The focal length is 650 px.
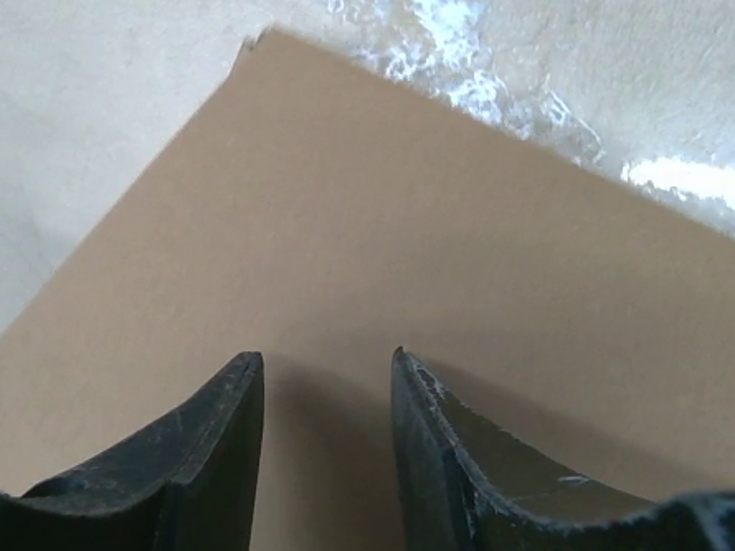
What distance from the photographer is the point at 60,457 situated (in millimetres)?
158

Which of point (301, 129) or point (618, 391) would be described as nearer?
point (618, 391)

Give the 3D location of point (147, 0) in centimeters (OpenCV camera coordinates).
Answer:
(-8.9, -11.2, 26.0)

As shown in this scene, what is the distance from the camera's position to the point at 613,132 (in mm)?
187

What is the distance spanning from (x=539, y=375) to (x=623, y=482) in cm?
2.8

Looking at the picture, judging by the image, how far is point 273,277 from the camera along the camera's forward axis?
0.547ft

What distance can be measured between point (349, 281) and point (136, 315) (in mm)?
58

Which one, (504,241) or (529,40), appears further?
(529,40)

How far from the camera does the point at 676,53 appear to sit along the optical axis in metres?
0.181

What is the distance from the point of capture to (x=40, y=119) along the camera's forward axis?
28.7 centimetres

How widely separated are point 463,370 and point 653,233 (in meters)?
0.058

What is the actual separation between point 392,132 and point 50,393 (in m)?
0.113

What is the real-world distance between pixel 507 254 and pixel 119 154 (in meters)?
0.179

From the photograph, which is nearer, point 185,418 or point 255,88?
point 185,418

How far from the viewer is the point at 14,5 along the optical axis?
0.295 m

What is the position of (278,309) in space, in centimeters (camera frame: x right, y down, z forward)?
(-2.3, 0.9, 16.4)

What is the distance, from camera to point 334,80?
0.186 m

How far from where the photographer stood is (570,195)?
166 mm

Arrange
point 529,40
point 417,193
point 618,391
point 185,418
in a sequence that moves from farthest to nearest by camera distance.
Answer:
point 529,40, point 417,193, point 618,391, point 185,418

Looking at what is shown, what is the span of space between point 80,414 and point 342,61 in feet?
0.398

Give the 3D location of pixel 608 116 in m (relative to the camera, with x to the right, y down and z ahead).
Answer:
(0.068, -0.045, 0.188)

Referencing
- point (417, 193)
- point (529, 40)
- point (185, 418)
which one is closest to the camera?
point (185, 418)

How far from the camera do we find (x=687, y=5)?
0.180m
